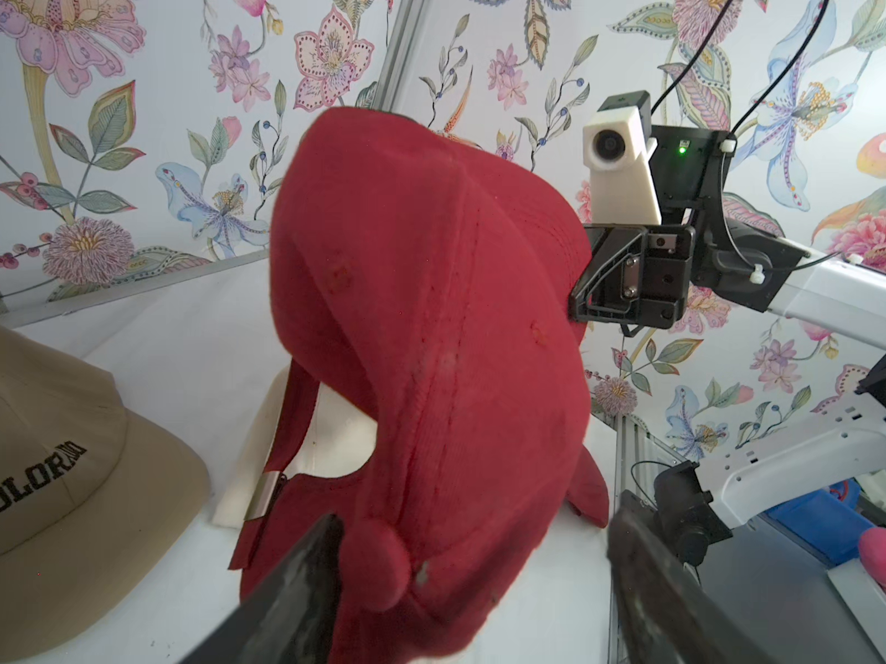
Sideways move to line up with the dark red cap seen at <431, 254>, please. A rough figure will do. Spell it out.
twelve millimetres to the left

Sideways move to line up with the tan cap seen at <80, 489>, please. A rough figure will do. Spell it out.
three hundred eight millimetres to the left

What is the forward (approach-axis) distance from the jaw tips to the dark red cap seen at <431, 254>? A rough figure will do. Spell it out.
twenty-four millimetres

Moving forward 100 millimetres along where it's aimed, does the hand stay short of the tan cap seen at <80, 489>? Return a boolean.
true

